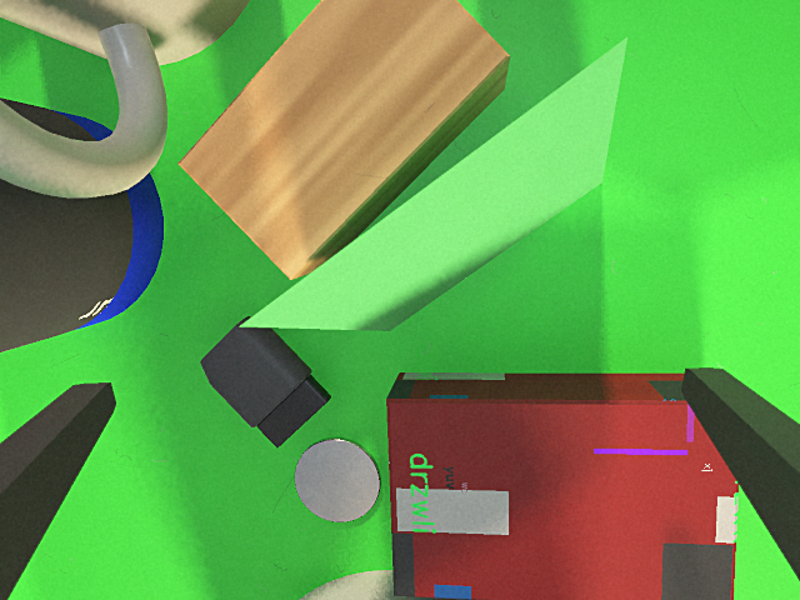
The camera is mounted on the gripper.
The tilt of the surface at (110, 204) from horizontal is 90 degrees.
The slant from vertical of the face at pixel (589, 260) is 90 degrees.
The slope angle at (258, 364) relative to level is 0 degrees.
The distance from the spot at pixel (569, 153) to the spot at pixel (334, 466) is 4.1 in.
